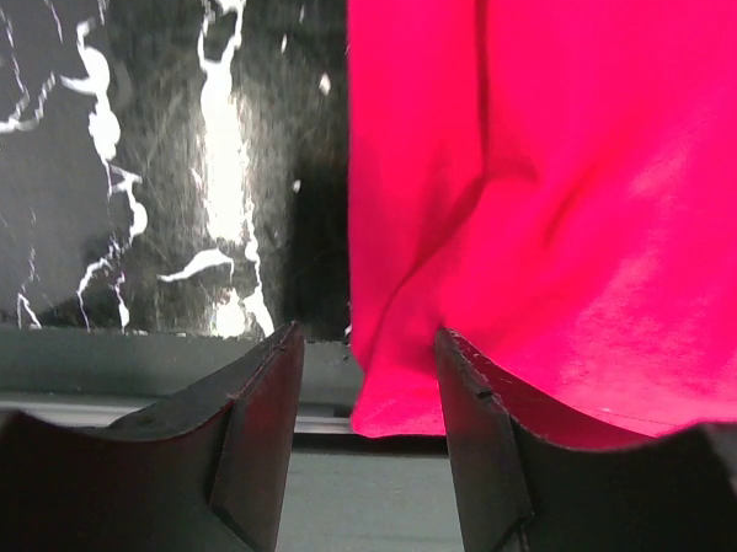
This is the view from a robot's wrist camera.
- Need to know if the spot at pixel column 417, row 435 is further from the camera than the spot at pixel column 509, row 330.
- yes
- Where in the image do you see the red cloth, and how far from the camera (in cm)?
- column 570, row 166, 14 centimeters
